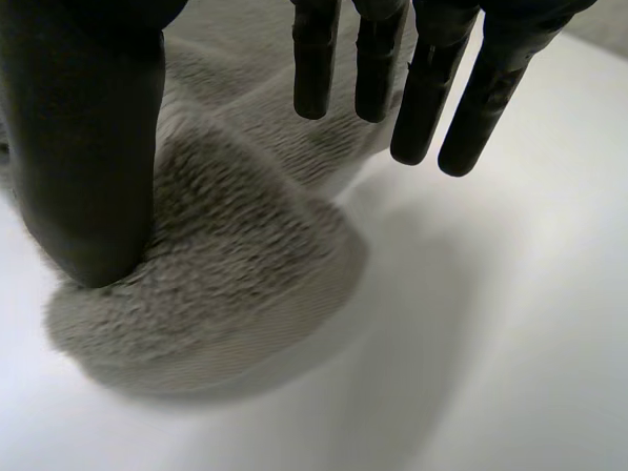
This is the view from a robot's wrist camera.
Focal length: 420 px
Taking depth into account, what's the distance between point [250, 425] and point [570, 156]?
(A) 168 mm
(B) 275 mm
(B) 275 mm
Which is farther out, point [562, 404] or point [250, 425]?
(A) point [562, 404]
(B) point [250, 425]
(A) point [562, 404]
Is point [570, 156] further away from the camera than point [332, 426]?
(A) No
(B) Yes
(B) Yes
Depth-wise, point [575, 380] or point [493, 265]: which comes first?
(A) point [493, 265]
(B) point [575, 380]
(B) point [575, 380]
Depth to point [320, 351], please.
(A) 491 mm
(B) 274 mm
(C) 86 mm
(D) 153 mm
(D) 153 mm
